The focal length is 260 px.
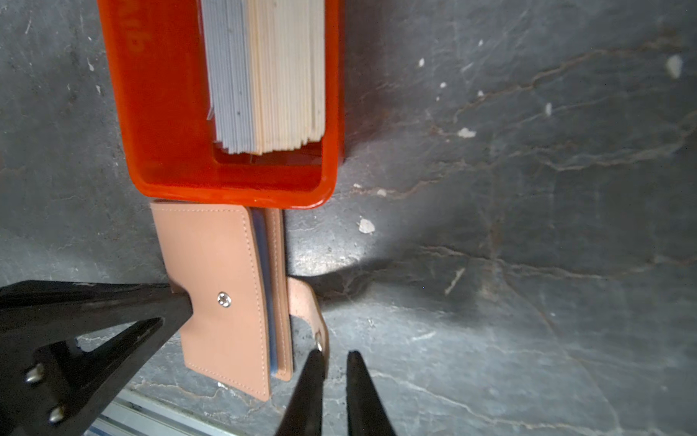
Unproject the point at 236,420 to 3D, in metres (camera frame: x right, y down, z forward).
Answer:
(-0.082, 0.139, 0.185)

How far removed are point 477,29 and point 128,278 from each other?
0.26 metres

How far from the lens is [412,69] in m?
0.10

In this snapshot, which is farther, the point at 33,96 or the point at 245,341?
the point at 33,96

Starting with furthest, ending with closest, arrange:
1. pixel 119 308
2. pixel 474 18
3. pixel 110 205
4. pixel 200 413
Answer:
pixel 200 413, pixel 110 205, pixel 119 308, pixel 474 18

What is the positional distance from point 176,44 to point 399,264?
0.14 meters

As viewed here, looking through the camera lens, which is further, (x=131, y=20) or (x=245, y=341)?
(x=245, y=341)

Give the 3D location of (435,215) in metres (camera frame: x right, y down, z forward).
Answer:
(0.037, -0.001, 0.114)

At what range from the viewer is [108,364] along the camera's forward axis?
129 mm

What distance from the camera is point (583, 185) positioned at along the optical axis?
0.320 feet

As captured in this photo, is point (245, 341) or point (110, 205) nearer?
point (245, 341)

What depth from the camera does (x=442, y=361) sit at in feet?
0.42

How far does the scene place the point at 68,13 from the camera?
149 millimetres

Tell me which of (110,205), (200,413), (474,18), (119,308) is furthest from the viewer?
(200,413)

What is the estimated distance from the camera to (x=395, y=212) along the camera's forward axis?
0.12m

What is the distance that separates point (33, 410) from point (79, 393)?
0.02 metres

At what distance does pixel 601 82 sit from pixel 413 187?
6.8 cm

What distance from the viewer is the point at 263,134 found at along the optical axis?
0.08m

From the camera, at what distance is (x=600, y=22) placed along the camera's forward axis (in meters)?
0.09

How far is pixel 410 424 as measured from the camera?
14.1cm

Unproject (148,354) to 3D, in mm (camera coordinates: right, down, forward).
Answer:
(-112, 71, 139)

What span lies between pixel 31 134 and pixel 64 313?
6.74 inches

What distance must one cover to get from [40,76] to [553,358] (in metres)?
0.34
